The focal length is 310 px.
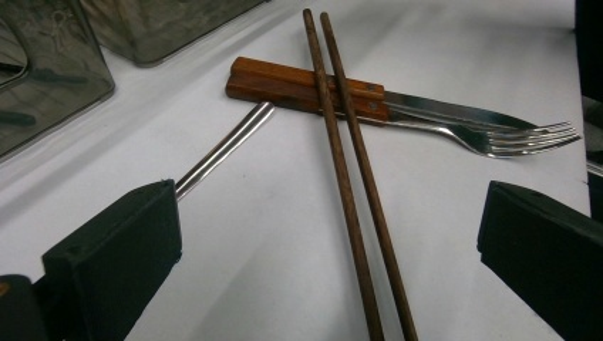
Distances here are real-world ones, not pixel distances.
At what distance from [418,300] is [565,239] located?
0.070 m

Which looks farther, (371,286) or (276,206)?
(276,206)

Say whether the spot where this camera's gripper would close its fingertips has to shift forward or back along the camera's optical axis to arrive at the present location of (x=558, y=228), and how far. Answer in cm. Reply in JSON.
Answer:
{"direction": "back", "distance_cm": 4.8}

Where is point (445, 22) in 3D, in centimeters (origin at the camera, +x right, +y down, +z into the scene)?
(13.8, -14.0, 29.0)

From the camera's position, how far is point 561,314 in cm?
6.6

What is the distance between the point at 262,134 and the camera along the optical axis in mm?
170

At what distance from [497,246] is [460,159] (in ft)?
0.337

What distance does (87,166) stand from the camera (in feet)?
0.474

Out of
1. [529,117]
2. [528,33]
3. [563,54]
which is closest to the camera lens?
[529,117]

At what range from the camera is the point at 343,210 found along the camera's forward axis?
14.4 centimetres

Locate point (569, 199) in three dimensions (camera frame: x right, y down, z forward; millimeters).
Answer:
(145, 16, 164)

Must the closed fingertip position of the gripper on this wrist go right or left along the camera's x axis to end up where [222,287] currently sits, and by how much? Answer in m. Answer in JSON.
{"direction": "left", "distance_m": 0.040}

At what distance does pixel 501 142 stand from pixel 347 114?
93mm

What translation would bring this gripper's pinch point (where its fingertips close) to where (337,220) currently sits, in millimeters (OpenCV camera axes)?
(6, 17, 28)

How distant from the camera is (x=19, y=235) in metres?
0.121

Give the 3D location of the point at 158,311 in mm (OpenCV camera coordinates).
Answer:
(-50, 51, 109)

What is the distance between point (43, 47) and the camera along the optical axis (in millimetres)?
136

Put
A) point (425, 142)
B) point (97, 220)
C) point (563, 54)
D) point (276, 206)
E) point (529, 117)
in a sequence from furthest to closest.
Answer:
1. point (563, 54)
2. point (529, 117)
3. point (425, 142)
4. point (276, 206)
5. point (97, 220)

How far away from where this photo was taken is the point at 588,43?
0.971 feet

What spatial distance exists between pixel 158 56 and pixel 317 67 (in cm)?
10.2

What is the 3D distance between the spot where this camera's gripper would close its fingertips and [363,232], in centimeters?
3.8

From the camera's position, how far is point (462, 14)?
30.4cm

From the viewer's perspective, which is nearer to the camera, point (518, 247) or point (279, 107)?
point (518, 247)

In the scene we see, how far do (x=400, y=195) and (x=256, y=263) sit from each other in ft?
0.255

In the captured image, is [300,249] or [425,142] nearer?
[300,249]

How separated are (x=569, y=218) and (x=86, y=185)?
17.1cm

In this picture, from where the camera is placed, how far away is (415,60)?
0.238 metres
